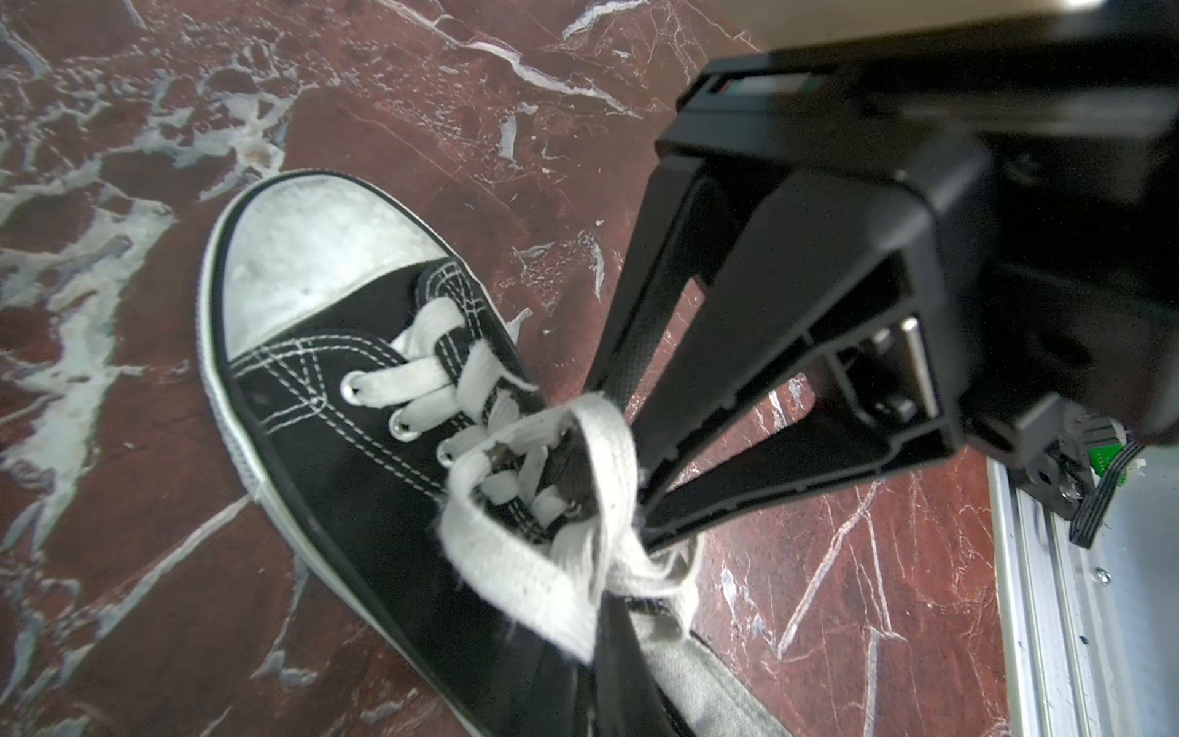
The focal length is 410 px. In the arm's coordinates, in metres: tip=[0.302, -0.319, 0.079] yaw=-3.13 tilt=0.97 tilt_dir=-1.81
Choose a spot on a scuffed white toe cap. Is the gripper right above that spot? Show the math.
Scuffed white toe cap: at (321, 236)
Spot straight below the gripper: (526, 593)
Gap right in the picture ≈ -0.081 m
Gap up in the picture ≈ 0.094 m
Picture right, in the arm's axes = (cos(yaw), sin(yaw)) = (cos(-3.13), sin(-3.13)) = (-1.000, -0.012)
Picture up, in the arm's axes = (-sin(yaw), cos(yaw)) = (0.012, -1.000)
Move = gap right × picture right + gap up × picture up = -0.081 × (-1.000, -0.012) + 0.094 × (0.012, -1.000) = (0.082, -0.093) m
Target = tip + move = (0.302, -0.319) + (0.082, -0.093) = (0.384, -0.412) m
Length of the move = √(0.082² + (-0.093)²) = 0.124 m
Lined up (within 0.02 m)? 0.124 ≥ 0.02, so no
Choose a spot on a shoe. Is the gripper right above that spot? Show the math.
Shoe: at (390, 431)
Spot straight below the gripper: (526, 593)
Gap right in the picture ≈ -0.052 m
Gap up in the picture ≈ 0.042 m
Picture right, in the arm's axes = (cos(yaw), sin(yaw)) = (cos(-3.13), sin(-3.13)) = (-1.000, -0.012)
Picture up, in the arm's axes = (-sin(yaw), cos(yaw)) = (0.012, -1.000)
Move = gap right × picture right + gap up × picture up = -0.052 × (-1.000, -0.012) + 0.042 × (0.012, -1.000) = (0.053, -0.041) m
Target = tip + move = (0.302, -0.319) + (0.053, -0.041) = (0.355, -0.360) m
Length of the move = √(0.053² + (-0.041)²) = 0.067 m
Lined up (within 0.02 m)? 0.067 ≥ 0.02, so no
